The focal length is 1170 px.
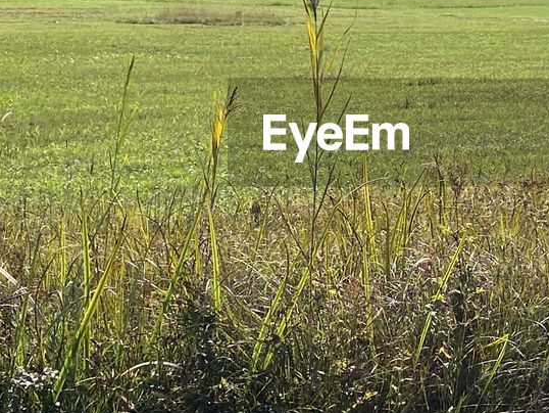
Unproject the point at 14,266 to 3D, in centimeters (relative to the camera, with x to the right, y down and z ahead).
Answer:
(-124, 28, 585)

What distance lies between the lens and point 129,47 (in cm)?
4562

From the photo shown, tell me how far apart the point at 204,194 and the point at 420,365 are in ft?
3.92

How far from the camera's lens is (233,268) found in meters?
5.54

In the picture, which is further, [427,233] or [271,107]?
[271,107]

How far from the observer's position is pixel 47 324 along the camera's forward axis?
4897mm

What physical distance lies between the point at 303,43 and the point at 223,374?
144 ft

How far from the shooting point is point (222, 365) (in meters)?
4.71

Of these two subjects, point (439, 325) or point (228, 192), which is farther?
point (228, 192)

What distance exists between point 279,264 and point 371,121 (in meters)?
18.3

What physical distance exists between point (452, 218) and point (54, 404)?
3331 mm

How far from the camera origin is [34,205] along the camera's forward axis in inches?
534

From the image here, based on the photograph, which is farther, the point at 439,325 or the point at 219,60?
the point at 219,60

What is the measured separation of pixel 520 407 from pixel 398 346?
1.91ft

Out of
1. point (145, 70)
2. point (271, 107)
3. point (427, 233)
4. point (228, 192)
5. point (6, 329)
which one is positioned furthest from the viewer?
point (145, 70)

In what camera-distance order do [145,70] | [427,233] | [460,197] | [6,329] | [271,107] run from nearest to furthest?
[6,329] → [427,233] → [460,197] → [271,107] → [145,70]

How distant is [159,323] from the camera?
4.86m

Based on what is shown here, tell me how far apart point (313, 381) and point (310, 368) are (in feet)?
0.25

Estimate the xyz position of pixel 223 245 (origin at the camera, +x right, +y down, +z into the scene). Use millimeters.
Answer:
(-250, 196, 5999)

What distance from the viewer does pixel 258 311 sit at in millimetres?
5175

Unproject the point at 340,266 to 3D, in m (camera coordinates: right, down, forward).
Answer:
(0.32, 0.29, 5.70)

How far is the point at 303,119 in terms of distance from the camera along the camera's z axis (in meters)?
24.8

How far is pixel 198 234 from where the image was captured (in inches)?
237
